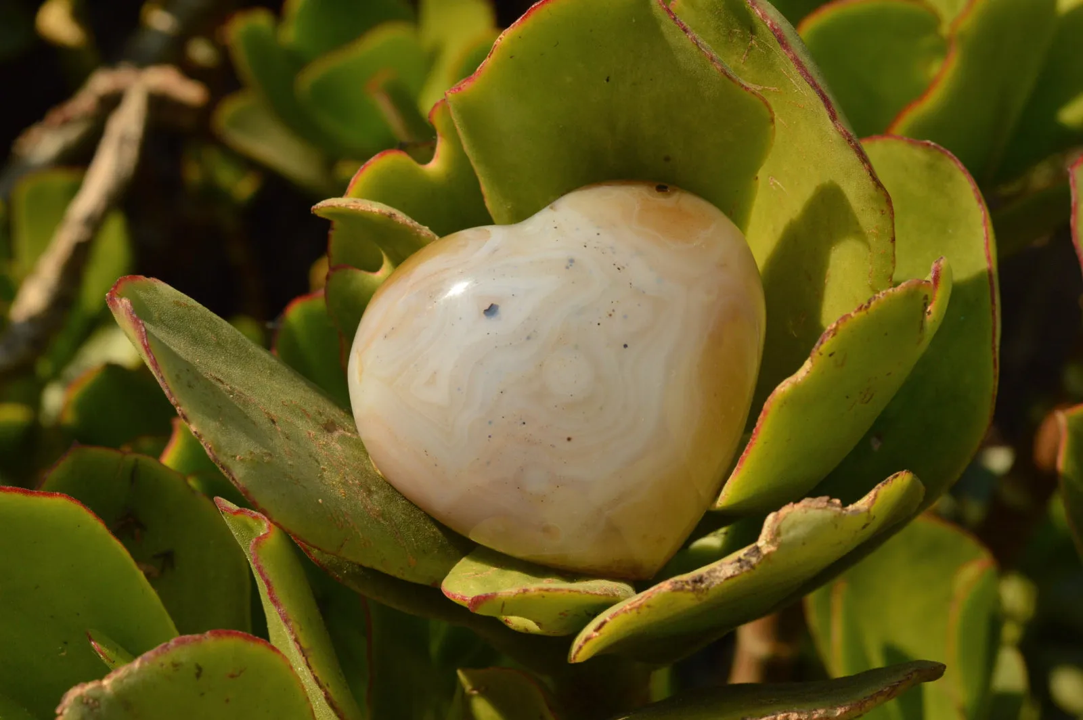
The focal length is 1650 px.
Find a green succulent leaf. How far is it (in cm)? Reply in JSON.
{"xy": [963, 333], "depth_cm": 23.5}
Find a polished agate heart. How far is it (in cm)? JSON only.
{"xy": [566, 375], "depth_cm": 21.0}
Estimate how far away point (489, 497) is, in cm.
21.2
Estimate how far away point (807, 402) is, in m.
0.202
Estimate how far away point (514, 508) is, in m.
0.212
